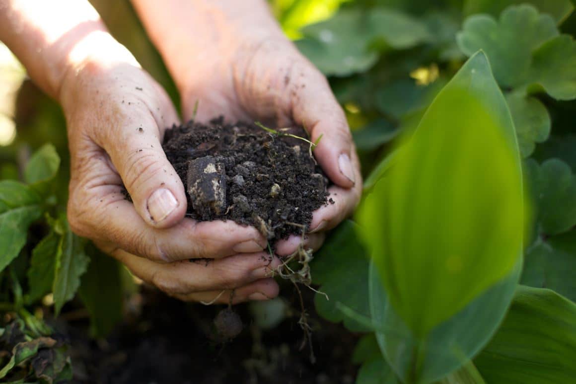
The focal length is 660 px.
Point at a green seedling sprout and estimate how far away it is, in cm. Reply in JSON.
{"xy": [290, 135], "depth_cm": 43.4}
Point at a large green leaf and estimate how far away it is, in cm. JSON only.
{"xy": [449, 204], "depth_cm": 29.3}
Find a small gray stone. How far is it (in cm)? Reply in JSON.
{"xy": [207, 185], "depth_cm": 38.8}
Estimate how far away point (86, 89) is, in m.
0.448
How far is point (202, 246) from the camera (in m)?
0.390
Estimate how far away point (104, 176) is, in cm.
43.4
